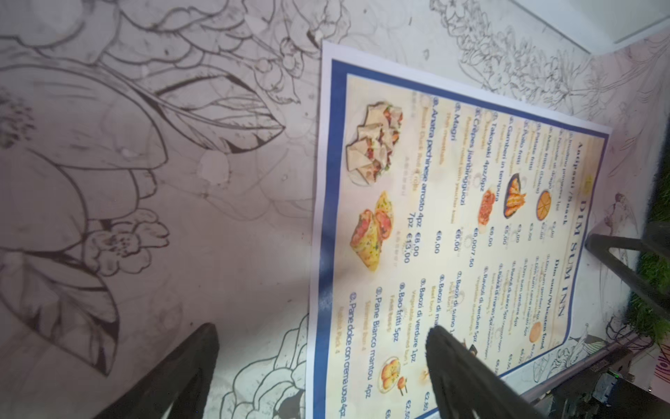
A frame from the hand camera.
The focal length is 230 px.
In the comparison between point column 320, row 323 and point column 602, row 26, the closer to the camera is point column 320, row 323.
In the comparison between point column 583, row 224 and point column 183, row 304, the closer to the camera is point column 183, row 304.
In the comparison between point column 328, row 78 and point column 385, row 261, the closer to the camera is point column 328, row 78.
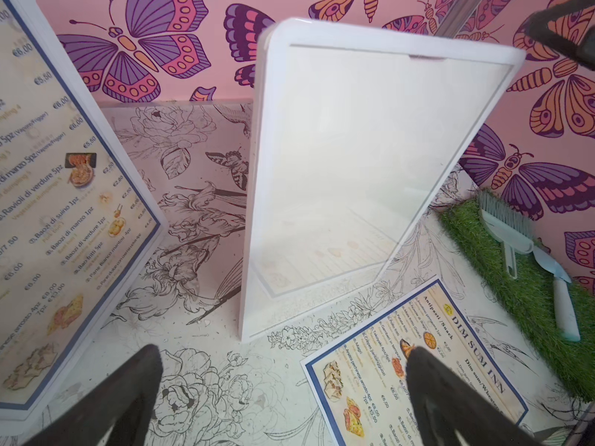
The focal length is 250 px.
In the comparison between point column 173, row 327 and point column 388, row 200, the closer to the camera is point column 388, row 200.
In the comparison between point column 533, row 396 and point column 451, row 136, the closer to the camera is point column 451, row 136.
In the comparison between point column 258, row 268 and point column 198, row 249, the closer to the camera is point column 258, row 268.
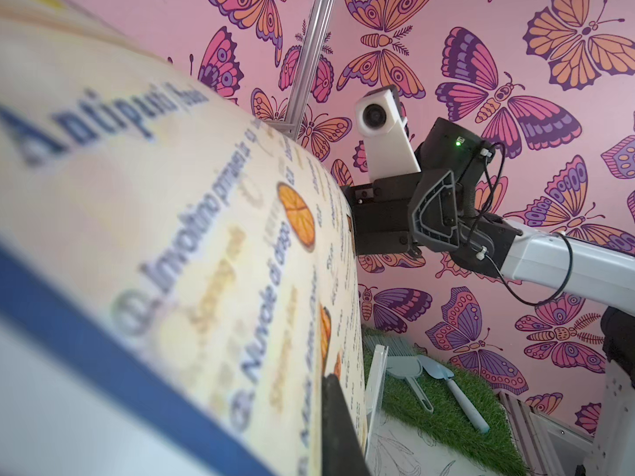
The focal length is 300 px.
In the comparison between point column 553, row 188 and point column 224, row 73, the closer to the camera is point column 224, row 73.
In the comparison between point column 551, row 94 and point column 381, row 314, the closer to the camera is point column 551, row 94.
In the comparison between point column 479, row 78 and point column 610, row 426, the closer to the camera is point column 610, row 426.
